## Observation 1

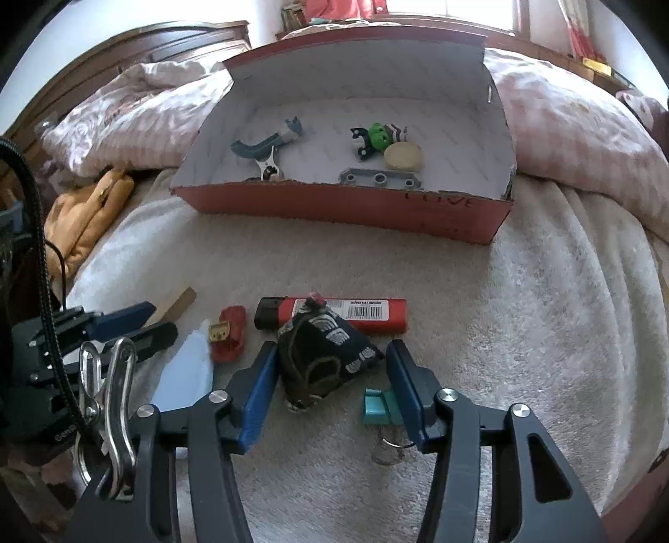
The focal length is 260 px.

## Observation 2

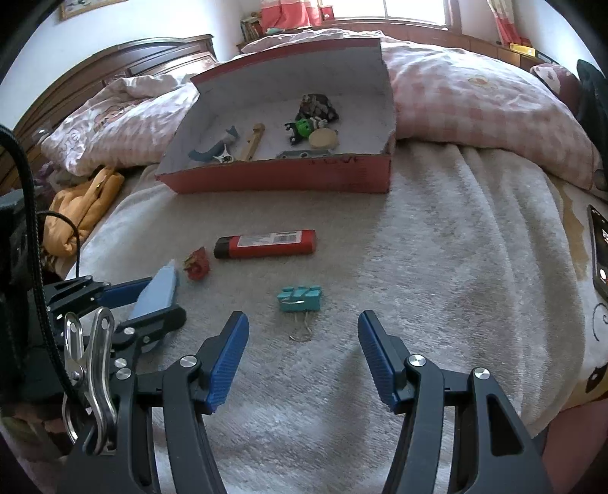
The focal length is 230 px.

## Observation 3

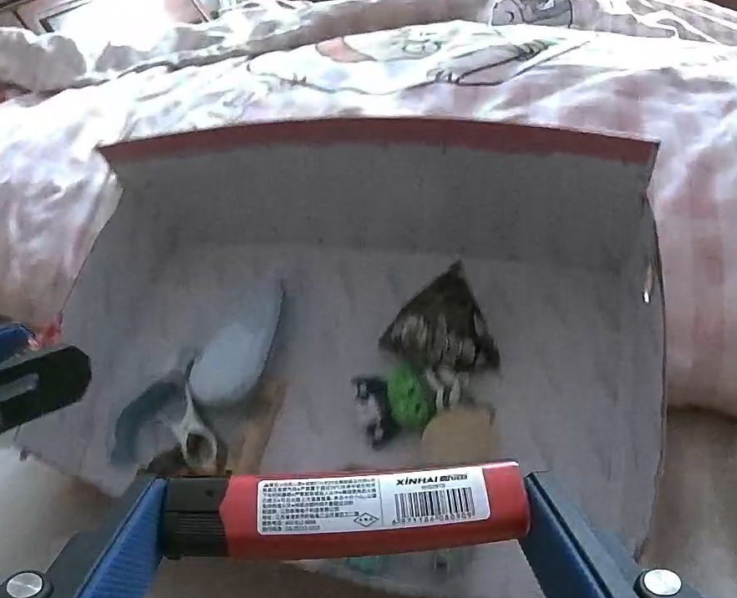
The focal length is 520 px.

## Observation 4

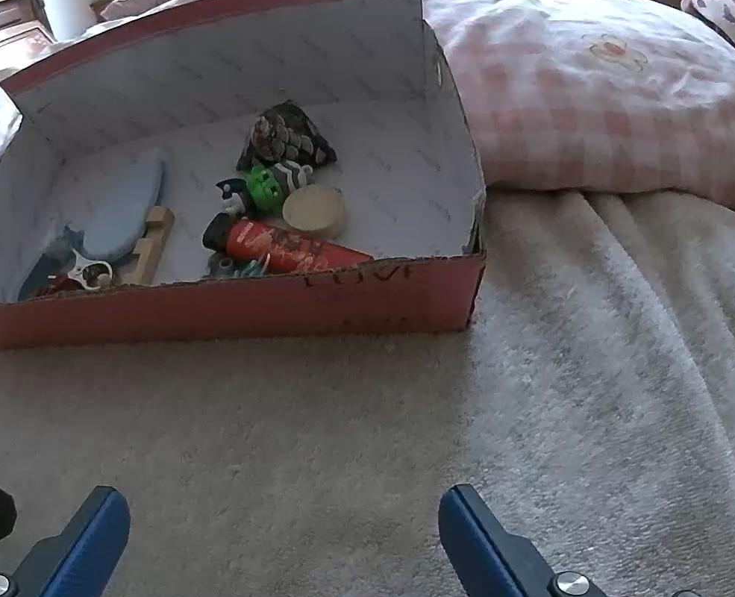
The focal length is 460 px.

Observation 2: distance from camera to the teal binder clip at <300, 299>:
14.0 cm
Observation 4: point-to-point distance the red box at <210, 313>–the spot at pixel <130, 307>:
3.4 cm
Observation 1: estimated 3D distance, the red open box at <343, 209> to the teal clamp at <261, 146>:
12.8 cm
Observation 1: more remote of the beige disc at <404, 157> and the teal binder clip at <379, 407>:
the beige disc
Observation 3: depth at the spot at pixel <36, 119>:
45.3 cm
